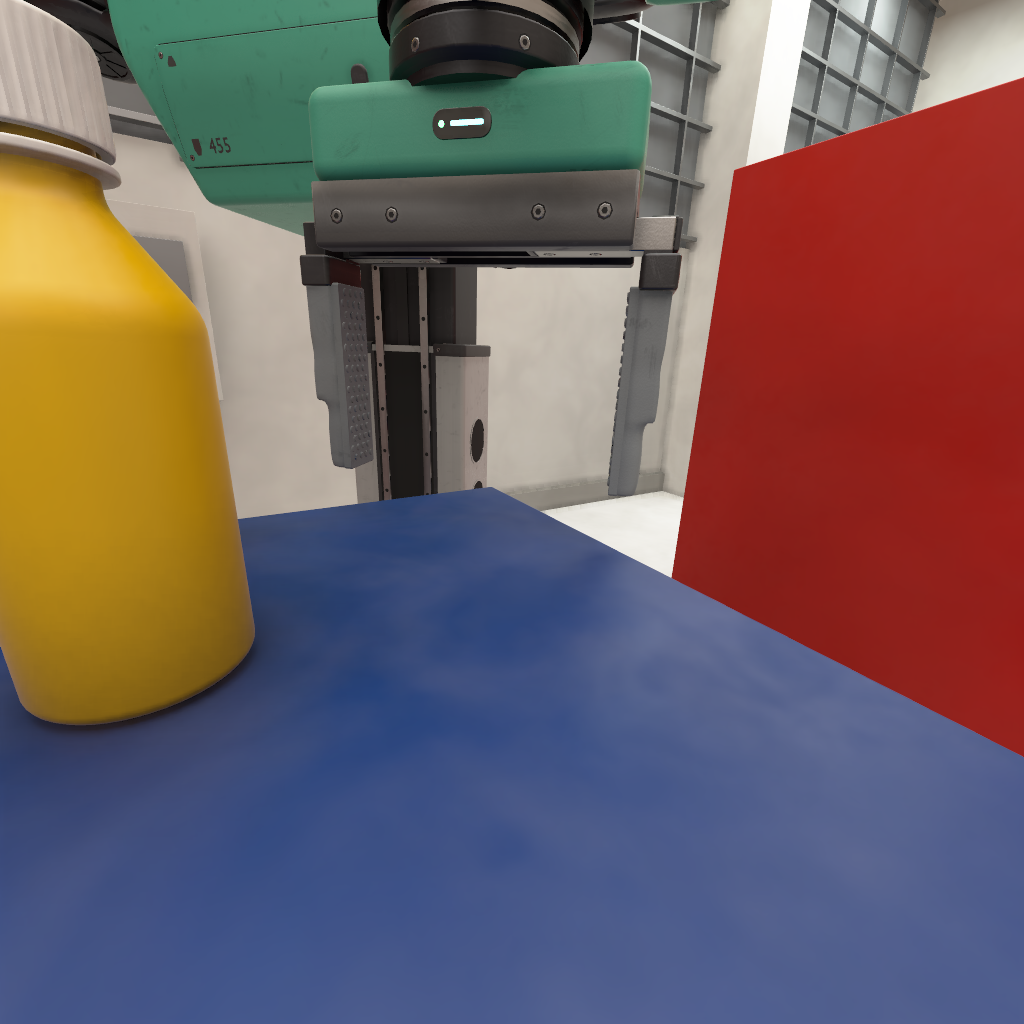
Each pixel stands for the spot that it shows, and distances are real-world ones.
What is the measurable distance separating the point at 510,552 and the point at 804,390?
0.692m

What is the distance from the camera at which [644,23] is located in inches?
102.64

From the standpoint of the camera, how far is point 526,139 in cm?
14.6

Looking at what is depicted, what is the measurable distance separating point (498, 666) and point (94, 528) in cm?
8.5

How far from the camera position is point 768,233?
70.9 centimetres

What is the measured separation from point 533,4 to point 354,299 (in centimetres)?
11.0

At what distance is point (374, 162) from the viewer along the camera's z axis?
0.518 feet

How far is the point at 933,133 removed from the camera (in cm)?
54.1

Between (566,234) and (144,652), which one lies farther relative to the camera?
(566,234)

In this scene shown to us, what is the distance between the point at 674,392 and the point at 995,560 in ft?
10.162

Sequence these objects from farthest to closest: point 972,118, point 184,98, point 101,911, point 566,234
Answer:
1. point 972,118
2. point 184,98
3. point 566,234
4. point 101,911

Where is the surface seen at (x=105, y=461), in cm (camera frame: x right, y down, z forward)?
(-6.9, -0.9, 8.2)

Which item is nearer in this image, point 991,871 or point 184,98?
point 991,871

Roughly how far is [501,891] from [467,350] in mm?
632

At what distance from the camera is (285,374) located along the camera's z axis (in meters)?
2.165

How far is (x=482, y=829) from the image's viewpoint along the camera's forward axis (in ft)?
0.255

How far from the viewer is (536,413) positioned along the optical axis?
2925 millimetres

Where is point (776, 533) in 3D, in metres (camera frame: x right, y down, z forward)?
(0.420, 0.034, 0.762)

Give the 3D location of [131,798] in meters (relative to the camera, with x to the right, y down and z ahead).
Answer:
(-0.064, 0.048, 0.081)

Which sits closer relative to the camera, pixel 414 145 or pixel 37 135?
pixel 37 135

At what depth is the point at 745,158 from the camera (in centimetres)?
278.7

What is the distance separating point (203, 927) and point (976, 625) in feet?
2.560

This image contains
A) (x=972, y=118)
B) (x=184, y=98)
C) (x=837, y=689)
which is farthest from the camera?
(x=972, y=118)
